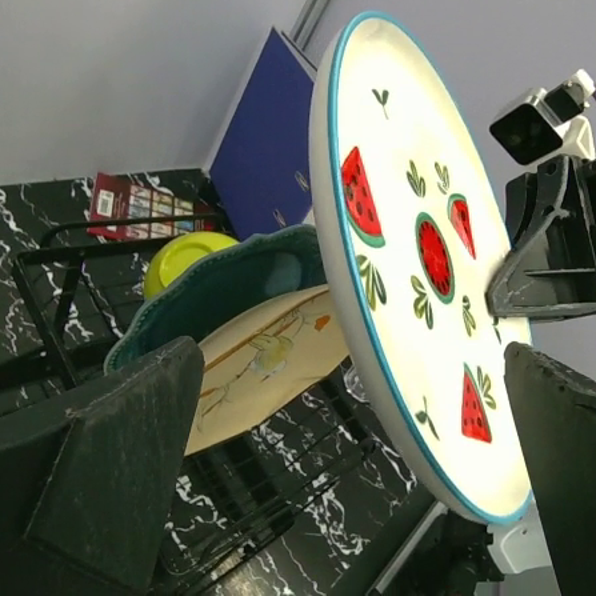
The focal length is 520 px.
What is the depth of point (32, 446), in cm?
7.0
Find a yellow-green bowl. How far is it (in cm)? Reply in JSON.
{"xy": [190, 248], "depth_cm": 44.8}
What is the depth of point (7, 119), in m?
0.67
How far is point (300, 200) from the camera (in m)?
0.81
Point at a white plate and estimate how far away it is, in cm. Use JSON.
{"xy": [427, 343], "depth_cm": 19.6}
